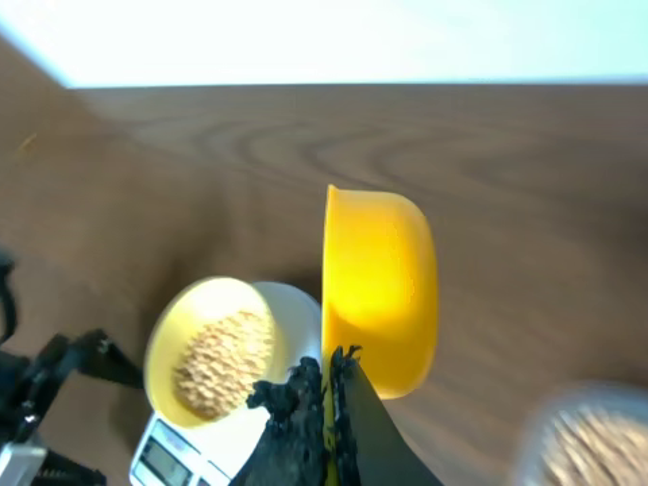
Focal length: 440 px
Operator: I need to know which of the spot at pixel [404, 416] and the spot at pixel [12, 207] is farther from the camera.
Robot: spot at pixel [12, 207]
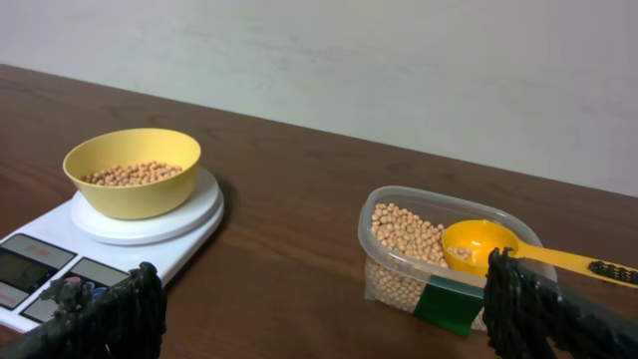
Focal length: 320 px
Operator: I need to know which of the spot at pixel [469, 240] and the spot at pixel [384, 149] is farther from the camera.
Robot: spot at pixel [384, 149]
